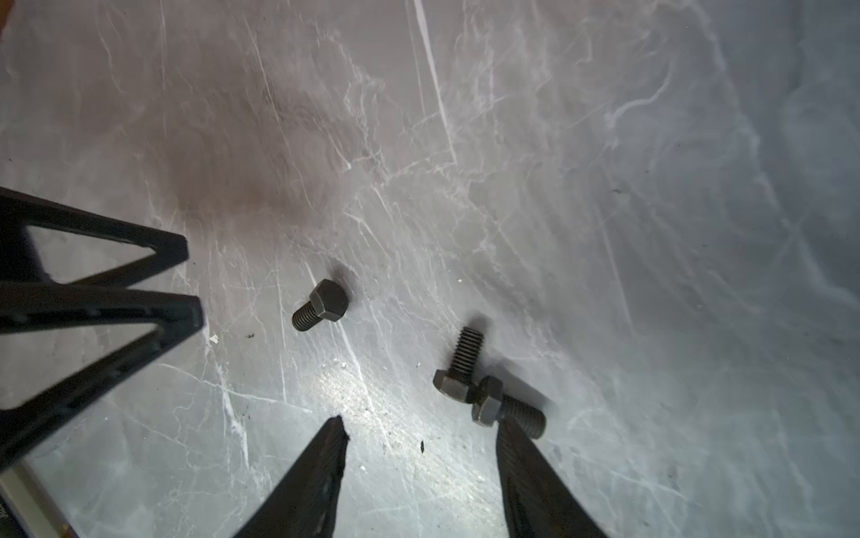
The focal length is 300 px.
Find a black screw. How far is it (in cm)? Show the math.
Position in the image: (327, 305)
Opposite edges: (304, 330), (340, 287)
Size in pixels = √((340 - 304)² + (330 - 287)²) = 56 px
Physical size ≈ 3.4 cm
Depth = focal length · physical size / size in pixels = 300 · 3.4 / 56 = 18.2 cm
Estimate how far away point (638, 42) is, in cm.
15.7
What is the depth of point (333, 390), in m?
0.192
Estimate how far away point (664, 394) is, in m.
0.145
